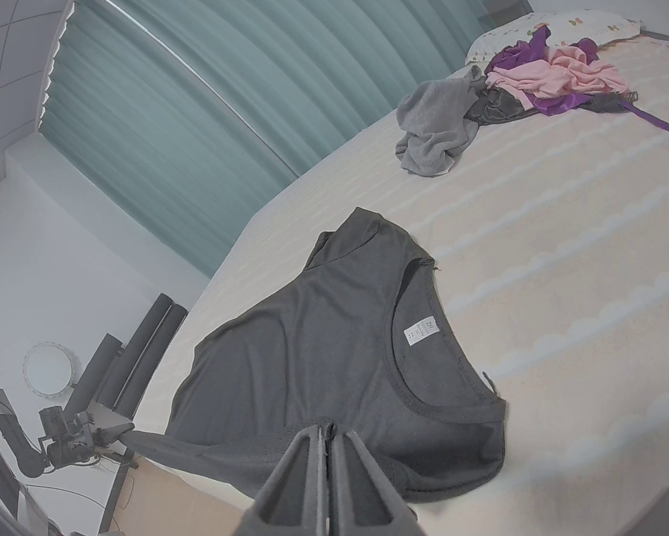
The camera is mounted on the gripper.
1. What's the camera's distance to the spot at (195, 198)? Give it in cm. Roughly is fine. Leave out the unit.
202
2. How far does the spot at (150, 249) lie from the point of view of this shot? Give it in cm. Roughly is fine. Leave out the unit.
213
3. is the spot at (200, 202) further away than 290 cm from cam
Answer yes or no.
No.
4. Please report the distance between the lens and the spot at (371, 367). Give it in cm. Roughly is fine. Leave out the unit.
22
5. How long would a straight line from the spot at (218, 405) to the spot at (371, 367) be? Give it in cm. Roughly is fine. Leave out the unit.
29
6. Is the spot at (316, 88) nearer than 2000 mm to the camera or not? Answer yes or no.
Yes.
